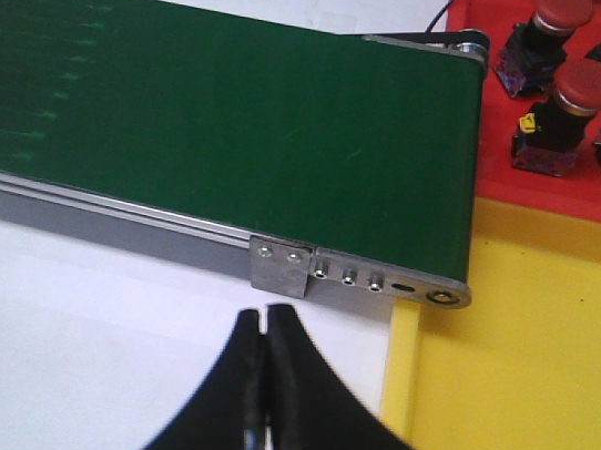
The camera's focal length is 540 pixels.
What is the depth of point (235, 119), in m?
0.317
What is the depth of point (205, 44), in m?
0.345
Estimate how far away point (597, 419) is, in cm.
30.1
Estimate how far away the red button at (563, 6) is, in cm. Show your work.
Actual span ≈ 3.4 cm
Endpoints: (537, 6), (592, 6)
Span in the image = 592 − 537 = 55 px
Depth = focal length × actual span ÷ span in the image = 540 × 3.4 ÷ 55 = 33.4 cm
